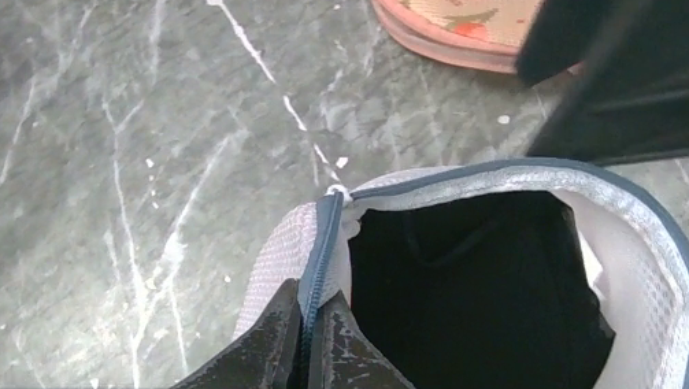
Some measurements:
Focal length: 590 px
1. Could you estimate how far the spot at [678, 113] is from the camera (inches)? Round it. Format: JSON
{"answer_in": 8}
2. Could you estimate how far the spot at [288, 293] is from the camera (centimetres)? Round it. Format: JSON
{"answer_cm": 13}
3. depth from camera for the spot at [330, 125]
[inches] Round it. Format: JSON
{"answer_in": 16}
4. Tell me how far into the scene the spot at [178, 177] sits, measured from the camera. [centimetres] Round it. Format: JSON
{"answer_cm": 39}
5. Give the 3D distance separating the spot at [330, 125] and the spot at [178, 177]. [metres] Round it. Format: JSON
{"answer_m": 0.11}
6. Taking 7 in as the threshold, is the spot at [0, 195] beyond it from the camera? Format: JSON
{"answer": true}
